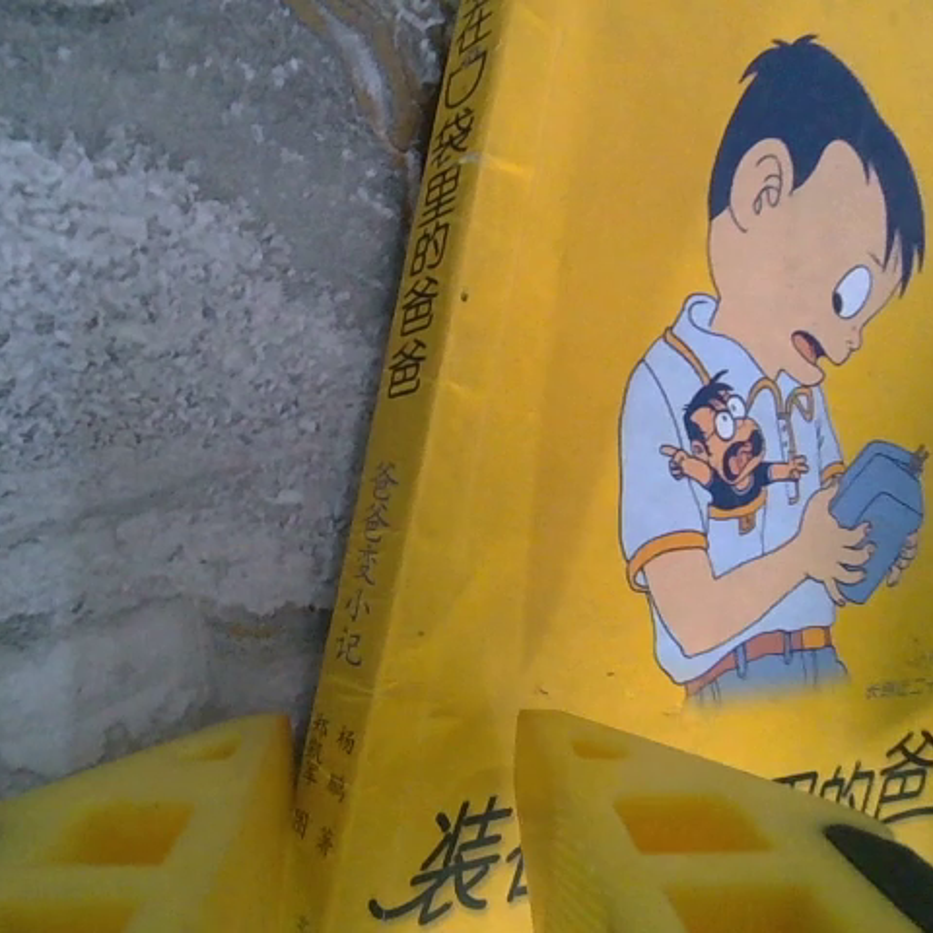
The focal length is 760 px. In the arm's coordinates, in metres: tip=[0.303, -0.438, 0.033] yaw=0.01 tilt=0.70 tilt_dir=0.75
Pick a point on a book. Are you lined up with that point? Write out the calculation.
Book: at (681, 504)
Spot straight below the gripper: (392, 749)
Offset right in the image ≈ 0.045 m
Offset up in the image ≈ 0.030 m
Image right, in the arm's axes = (cos(yaw), sin(yaw)) = (cos(0.01), sin(0.01)) = (1.000, 0.010)
Image up, in the arm's axes = (-sin(yaw), cos(yaw)) = (-0.010, 1.000)
Move = offset right · image right + offset up · image up = 0.045 · (1.000, 0.010) + 0.030 · (-0.010, 1.000) = (0.045, 0.030) m
Goal = tip + move = (0.303, -0.438) + (0.045, 0.030) = (0.348, -0.408) m
Distance to move = √(0.045² + 0.030²) = 0.054 m
Lined up (within 0.02 m)? 0.054 ≥ 0.02, so no
